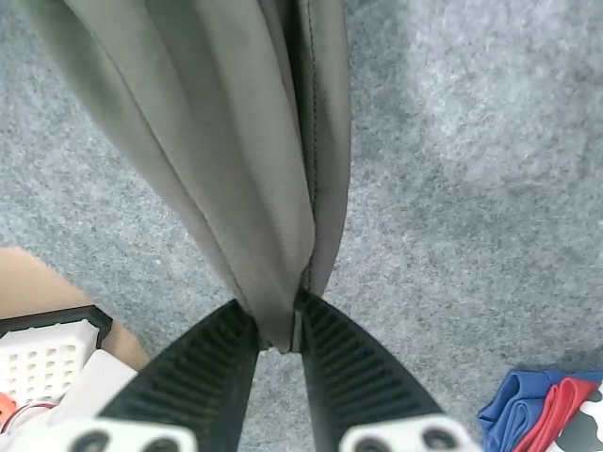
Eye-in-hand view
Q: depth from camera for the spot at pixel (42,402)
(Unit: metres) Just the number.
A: 0.234
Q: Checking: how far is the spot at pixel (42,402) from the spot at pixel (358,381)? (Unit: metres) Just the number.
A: 0.221
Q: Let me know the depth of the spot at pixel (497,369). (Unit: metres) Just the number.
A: 0.242
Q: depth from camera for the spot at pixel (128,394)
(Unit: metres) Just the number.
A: 0.084
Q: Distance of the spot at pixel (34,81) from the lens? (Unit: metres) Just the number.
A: 0.178
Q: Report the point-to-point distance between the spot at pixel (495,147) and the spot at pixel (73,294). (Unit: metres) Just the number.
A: 0.223
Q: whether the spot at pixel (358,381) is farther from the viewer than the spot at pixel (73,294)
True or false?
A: false
